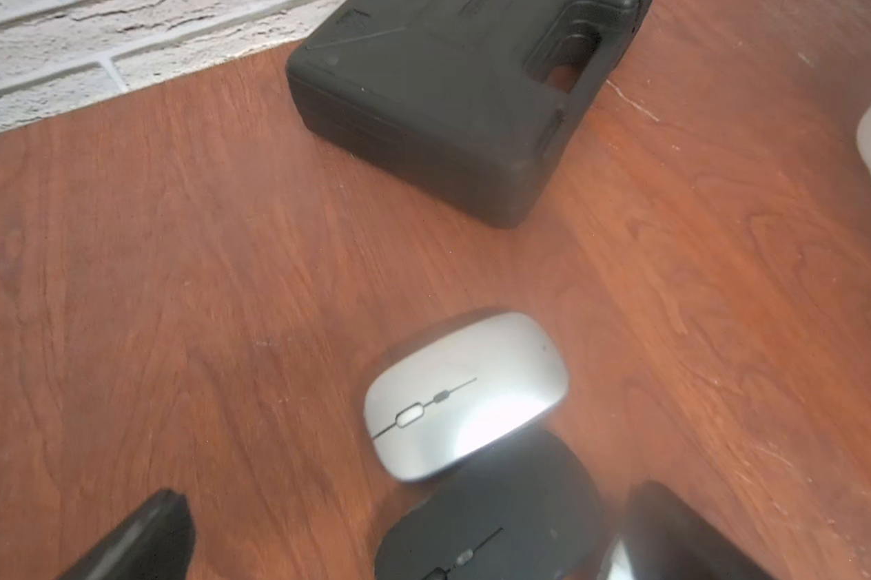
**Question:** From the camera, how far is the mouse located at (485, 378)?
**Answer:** 24.1 centimeters

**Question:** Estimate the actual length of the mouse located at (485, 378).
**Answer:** 10.8 centimeters

